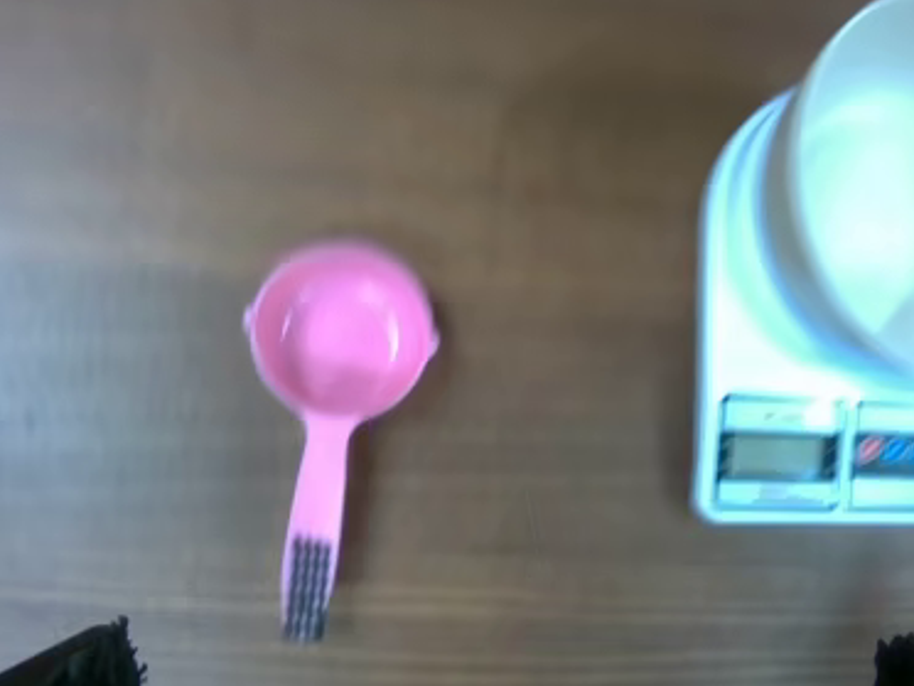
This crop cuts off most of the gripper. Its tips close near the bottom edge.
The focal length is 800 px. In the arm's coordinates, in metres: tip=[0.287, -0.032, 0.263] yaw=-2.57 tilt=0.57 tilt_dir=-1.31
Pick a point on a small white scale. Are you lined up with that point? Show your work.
Small white scale: pixel (834, 441)
Going straight down, the gripper lands at: (406, 515)
Gap right in the image ≈ 0.206 m
Gap up in the image ≈ 0.038 m
Image right, in the arm's axes = (cos(yaw), sin(yaw)) = (cos(-2.57), sin(-2.57)) = (-0.841, -0.541)
Image up, in the arm's axes = (-sin(yaw), cos(yaw)) = (0.541, -0.841)
Move = gap right × image right + gap up × image up = 0.206 × (-0.841, -0.541) + 0.038 × (0.541, -0.841) = (-0.153, -0.143) m
Target = tip + move = (0.287, -0.032) + (-0.153, -0.143) = (0.134, -0.175) m
Distance to move = √((-0.153)² + (-0.143)²) = 0.209 m
Lined up (within 0.02 m)? 0.209 ≥ 0.02, so no
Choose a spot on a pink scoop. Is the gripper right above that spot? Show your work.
Pink scoop: pixel (337, 320)
Going straight down, the gripper lands at: (406, 515)
Gap right in the image ≈ -0.033 m
Gap up in the image ≈ 0.087 m
Image right, in the arm's axes = (cos(yaw), sin(yaw)) = (cos(-2.57), sin(-2.57)) = (-0.841, -0.541)
Image up, in the arm's axes = (-sin(yaw), cos(yaw)) = (0.541, -0.841)
Move = gap right × image right + gap up × image up = -0.033 × (-0.841, -0.541) + 0.087 × (0.541, -0.841) = (0.075, -0.055) m
Target = tip + move = (0.287, -0.032) + (0.075, -0.055) = (0.362, -0.087) m
Distance to move = √(0.075² + (-0.055)²) = 0.093 m
Lined up (within 0.02 m)? 0.093 ≥ 0.02, so no
